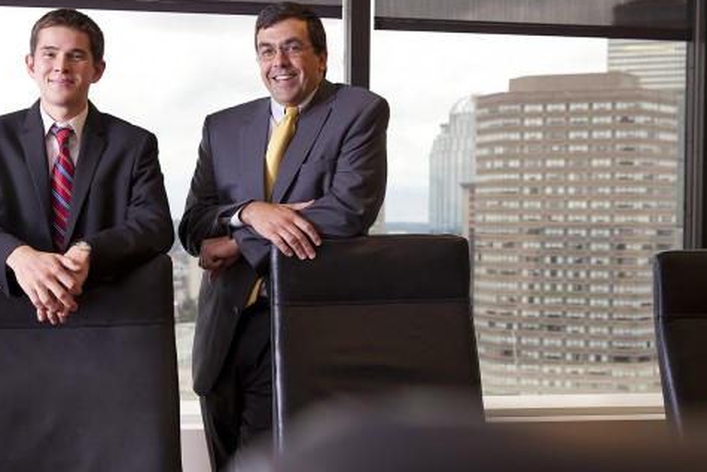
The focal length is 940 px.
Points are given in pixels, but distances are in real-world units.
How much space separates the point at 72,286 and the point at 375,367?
0.77m

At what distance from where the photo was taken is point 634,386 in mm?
4884

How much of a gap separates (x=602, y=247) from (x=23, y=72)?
9.58 feet

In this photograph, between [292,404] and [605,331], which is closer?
[292,404]

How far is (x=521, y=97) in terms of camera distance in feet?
15.4

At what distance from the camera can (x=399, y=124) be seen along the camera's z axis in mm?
4564

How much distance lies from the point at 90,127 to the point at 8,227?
0.35 metres

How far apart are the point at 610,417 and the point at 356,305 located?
8.38 ft

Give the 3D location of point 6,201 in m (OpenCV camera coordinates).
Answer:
(-0.94, -0.09, 2.54)

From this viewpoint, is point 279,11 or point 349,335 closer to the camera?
point 349,335

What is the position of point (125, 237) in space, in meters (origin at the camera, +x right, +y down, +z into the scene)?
(-0.58, 0.00, 2.41)

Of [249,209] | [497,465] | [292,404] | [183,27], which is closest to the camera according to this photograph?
[497,465]

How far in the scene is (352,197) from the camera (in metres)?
2.79

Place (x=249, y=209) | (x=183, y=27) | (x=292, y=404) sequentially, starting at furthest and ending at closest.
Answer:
(x=183, y=27) → (x=249, y=209) → (x=292, y=404)

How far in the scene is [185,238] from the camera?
306 cm

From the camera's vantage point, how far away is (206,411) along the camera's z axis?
10.2ft

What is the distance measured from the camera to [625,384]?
4.87 metres

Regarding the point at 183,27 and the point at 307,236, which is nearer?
the point at 307,236

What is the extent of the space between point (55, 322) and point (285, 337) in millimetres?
547

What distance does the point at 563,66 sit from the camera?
4.72m

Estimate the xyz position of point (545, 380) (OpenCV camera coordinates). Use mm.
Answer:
(969, 729, 4799)

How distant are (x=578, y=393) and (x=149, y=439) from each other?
3168mm

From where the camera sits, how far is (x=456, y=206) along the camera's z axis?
4.66 meters
